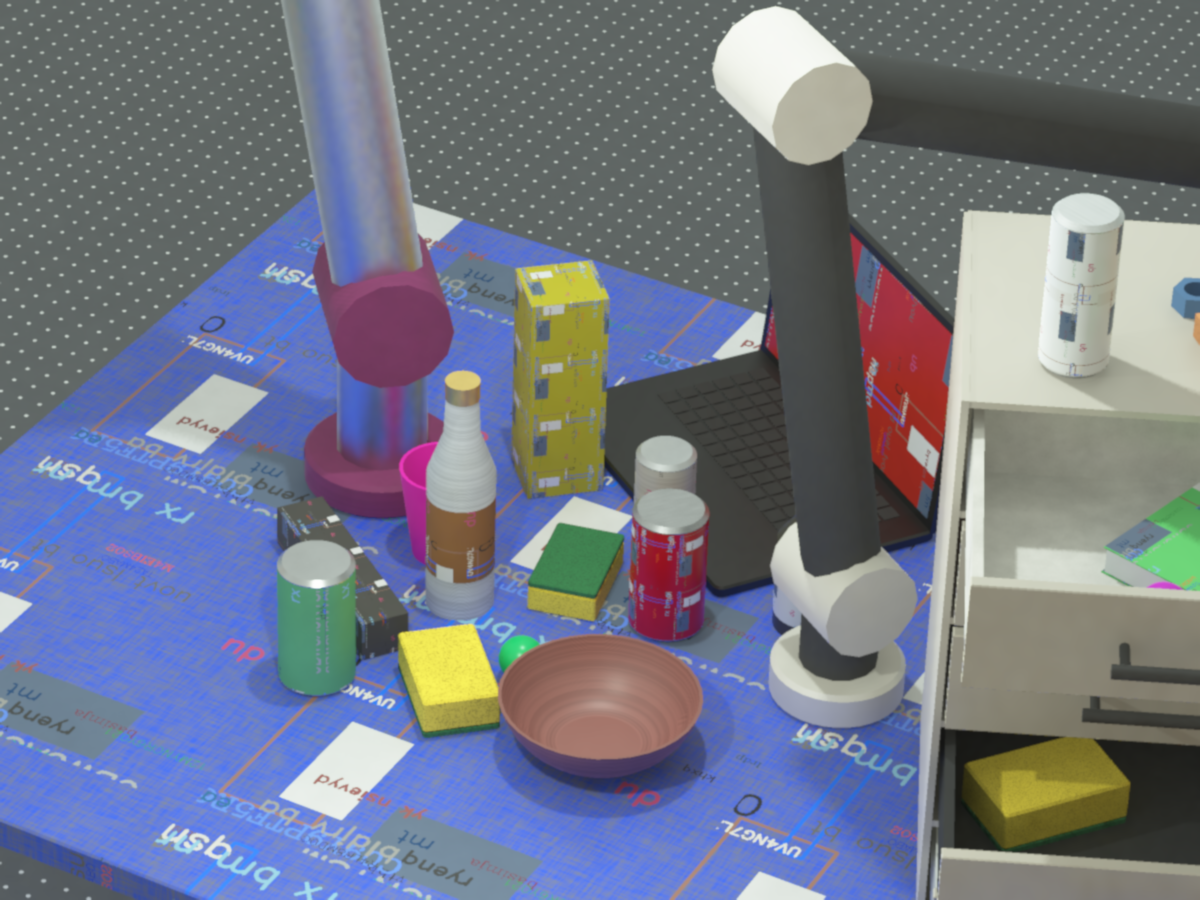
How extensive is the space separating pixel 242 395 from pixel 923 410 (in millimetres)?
648

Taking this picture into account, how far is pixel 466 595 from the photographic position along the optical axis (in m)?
4.013

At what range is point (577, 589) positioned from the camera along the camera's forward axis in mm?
4018

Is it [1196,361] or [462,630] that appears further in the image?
[462,630]

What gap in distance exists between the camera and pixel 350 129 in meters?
3.943

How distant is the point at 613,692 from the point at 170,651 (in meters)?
0.386

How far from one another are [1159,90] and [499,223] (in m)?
0.969

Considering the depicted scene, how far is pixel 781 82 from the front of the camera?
3.526 metres

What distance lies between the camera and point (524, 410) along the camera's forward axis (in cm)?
414.6

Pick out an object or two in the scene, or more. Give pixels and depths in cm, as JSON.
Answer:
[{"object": "box", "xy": [559, 379], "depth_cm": 411.5}]

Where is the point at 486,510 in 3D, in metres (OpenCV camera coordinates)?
(-0.097, 0.052, 3.973)

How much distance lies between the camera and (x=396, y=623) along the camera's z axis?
13.024ft

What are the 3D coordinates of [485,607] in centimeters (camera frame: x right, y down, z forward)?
(-10.0, 13.7, 403.3)

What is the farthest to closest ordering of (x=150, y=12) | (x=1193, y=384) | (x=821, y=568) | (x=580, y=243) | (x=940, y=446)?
1. (x=150, y=12)
2. (x=580, y=243)
3. (x=940, y=446)
4. (x=821, y=568)
5. (x=1193, y=384)

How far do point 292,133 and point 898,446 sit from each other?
2116mm

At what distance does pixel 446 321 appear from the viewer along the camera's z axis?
405.4cm

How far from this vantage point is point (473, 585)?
4.009m

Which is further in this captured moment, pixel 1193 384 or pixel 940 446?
pixel 940 446
